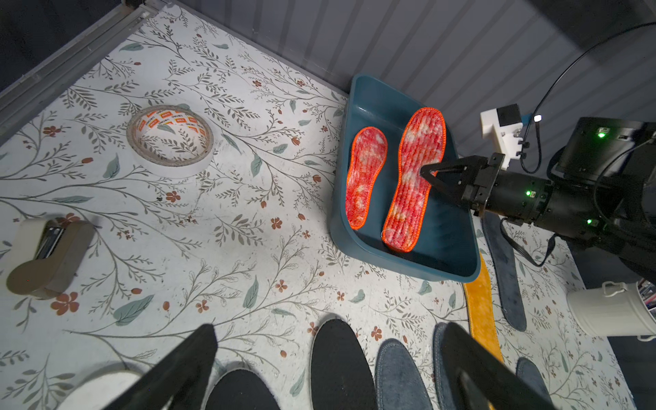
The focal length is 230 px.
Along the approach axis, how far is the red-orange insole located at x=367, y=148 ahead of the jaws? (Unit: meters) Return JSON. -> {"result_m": 0.378}
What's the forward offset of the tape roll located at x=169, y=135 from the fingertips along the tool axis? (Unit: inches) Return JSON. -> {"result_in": 9.8}
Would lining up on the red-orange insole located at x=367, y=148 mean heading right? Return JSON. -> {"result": true}
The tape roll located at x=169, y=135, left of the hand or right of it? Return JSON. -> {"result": "left"}
